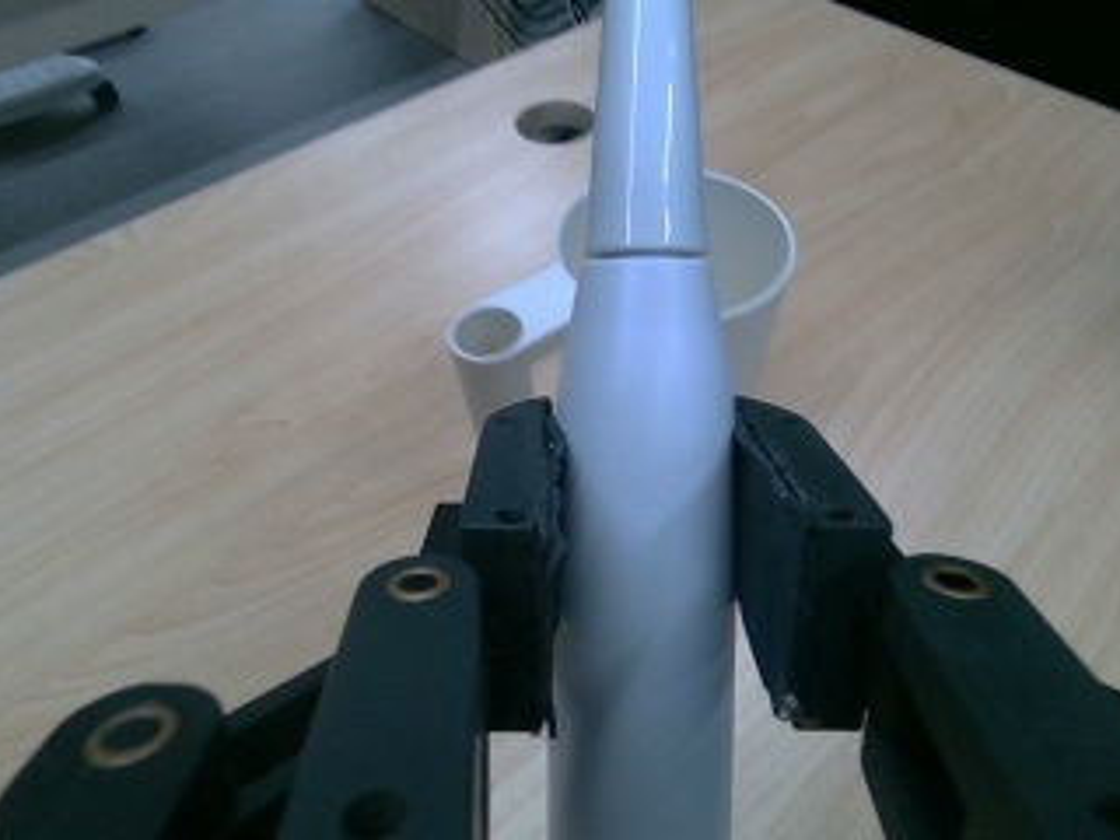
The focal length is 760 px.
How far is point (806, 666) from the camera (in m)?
0.078
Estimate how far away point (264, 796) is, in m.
0.063
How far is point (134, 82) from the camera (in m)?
1.714
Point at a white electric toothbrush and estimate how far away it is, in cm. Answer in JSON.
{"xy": [645, 642], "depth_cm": 9.2}
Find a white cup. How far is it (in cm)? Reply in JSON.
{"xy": [505, 327], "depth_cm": 22.0}
